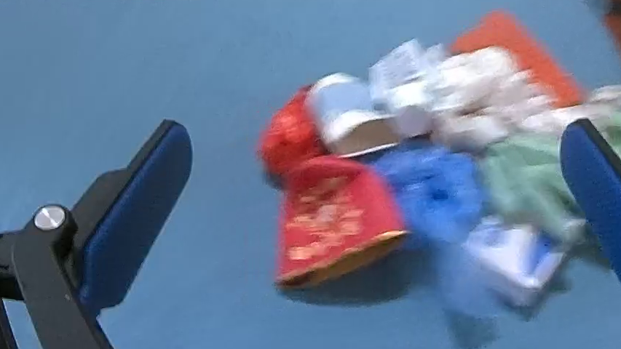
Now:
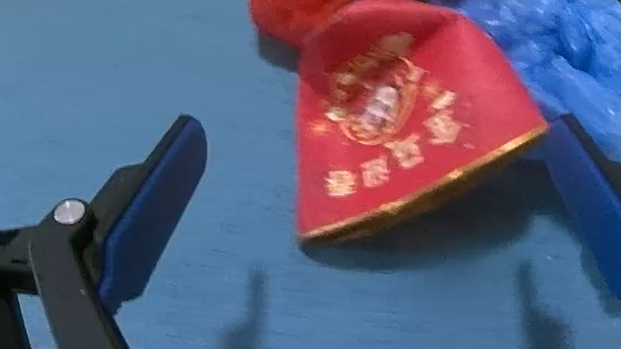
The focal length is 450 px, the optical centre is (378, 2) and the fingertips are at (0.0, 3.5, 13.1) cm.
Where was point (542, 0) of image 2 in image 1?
[423, 160]
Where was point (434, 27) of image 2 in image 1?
[355, 175]
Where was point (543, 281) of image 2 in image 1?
[418, 320]
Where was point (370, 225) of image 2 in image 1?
[313, 277]
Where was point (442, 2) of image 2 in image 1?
[365, 159]
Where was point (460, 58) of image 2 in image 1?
[366, 192]
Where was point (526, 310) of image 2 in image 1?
[405, 335]
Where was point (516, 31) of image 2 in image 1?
[405, 177]
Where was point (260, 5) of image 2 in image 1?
[264, 152]
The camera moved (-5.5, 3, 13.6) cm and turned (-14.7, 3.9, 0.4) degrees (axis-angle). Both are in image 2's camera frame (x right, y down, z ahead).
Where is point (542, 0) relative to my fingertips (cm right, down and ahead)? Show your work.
Same point in image 1: (423, 160)
Lens distortion: small
Corrected for the turn = (423, 160) rotated by (14.7, -3.9, -0.4) degrees = (391, 38)
Disparity in x = 391 - 542 = -151 px
Pixels from centre = 391 - 378 = 13 px
Depth = (focal length * move right - pixels from centre * move ahead) / disparity = (450 * (-5.5) - 13 * 13.6) / (-151) = (-2475 - 176.8) / (-151) = -2651.8 / (-151) = 17.6 cm
Right of the camera ≈ 6.8 cm
Down from the camera ≈ -0.1 cm
From the fingertips = (right, down, depth) - fingertips = (6.8, -0.1, 17.6) - (0.0, 3.5, 13.1) = (6.8, -3.6, 4.5) cm
Between the fingers? no
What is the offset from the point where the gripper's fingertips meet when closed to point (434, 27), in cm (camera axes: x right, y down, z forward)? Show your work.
Same point in image 1: (355, 175)
Lens distortion: small
Corrected for the turn = (355, 175) rotated by (14.7, -3.9, -0.4) degrees = (327, 53)
Disparity in x = 327 - 434 = -107 px
Pixels from centre = 327 - 378 = -51 px
Depth = (focal length * move right - pixels from centre * move ahead) / disparity = (450 * (-5.5) - (-51) * 13.6) / (-107) = (-2475 - (-693.6)) / (-107) = -1781.4 / (-107) = 16.6 cm
Right of the camera = (x - centre x) * depth / focal length = (434 - 378) * 16.6 / 450 = 2.1 cm
Down from the camera = (y - centre y) * depth / focal length = (27 - 2) * 16.6 / 450 = 0.9 cm
From the fingertips = (right, down, depth) - fingertips = (2.1, 0.9, 16.6) - (0.0, 3.5, 13.1) = (2.1, -2.6, 3.5) cm
Between the fingers? no
